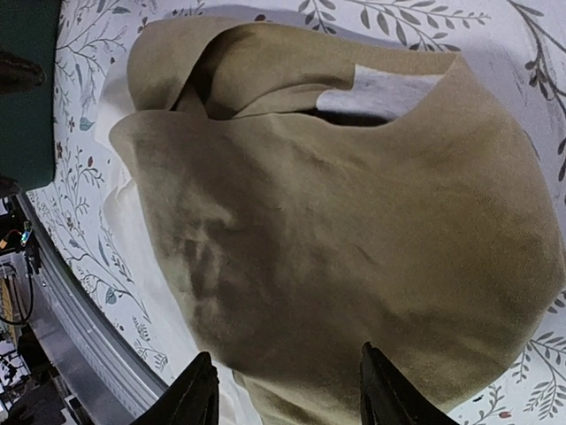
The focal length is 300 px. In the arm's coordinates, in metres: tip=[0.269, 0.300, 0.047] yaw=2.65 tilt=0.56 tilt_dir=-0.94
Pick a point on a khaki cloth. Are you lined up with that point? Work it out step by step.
Khaki cloth: at (311, 238)
Where the gripper would land: (296, 355)
Error right in the image ≈ -0.005 m, after correcting for the viewing angle (in raw pixels, the point is right of the landing spot)
Error up in the image ≈ 0.036 m
Image right, in the arm's axes = (cos(yaw), sin(yaw)) = (cos(2.65), sin(2.65)) = (-0.882, 0.472)
Image up, in the arm's axes = (-sin(yaw), cos(yaw)) = (-0.472, -0.882)
Move = error right × image right + error up × image up = -0.005 × (-0.882, 0.472) + 0.036 × (-0.472, -0.882) = (-0.013, -0.034) m
Goal = tip + move = (0.269, 0.300) + (-0.013, -0.034) = (0.256, 0.266) m
Length of the move = √((-0.013)² + (-0.034)²) = 0.036 m
Lined up (within 0.02 m)? 0.036 ≥ 0.02, so no
